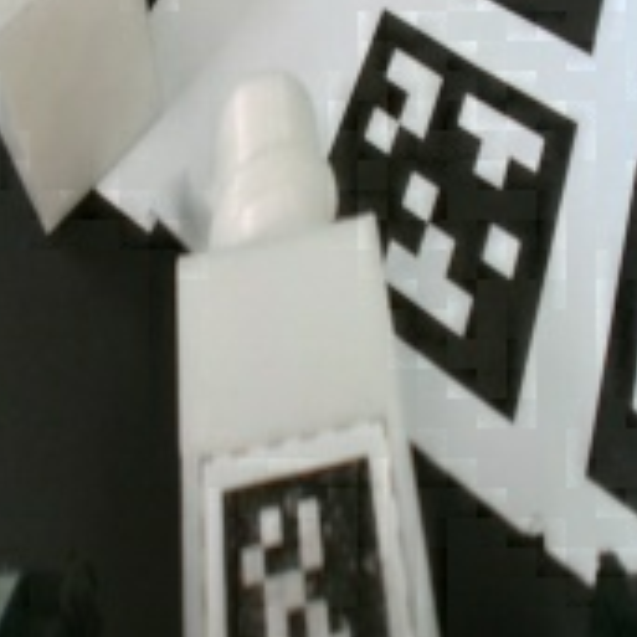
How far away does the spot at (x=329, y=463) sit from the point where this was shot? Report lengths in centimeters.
7.7 cm

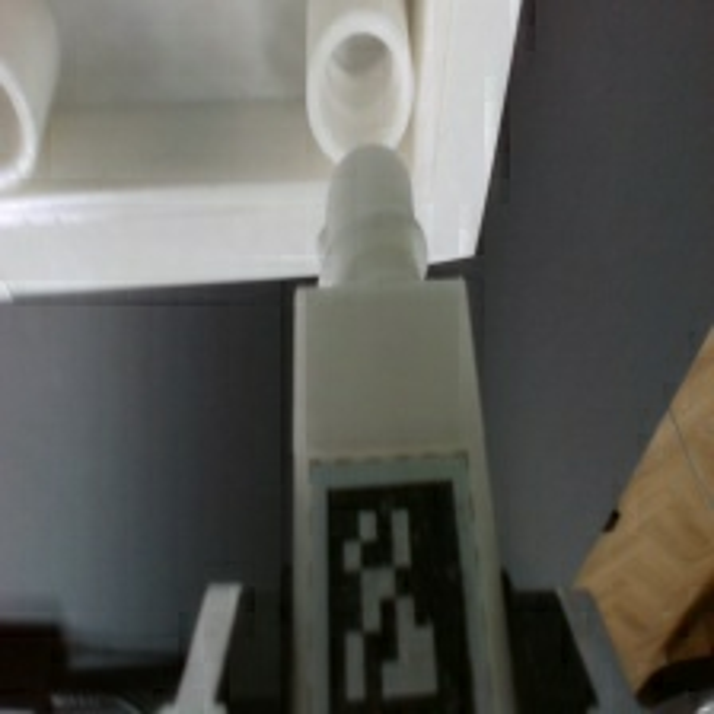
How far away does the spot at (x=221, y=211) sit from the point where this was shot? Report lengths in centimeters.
17.6 cm

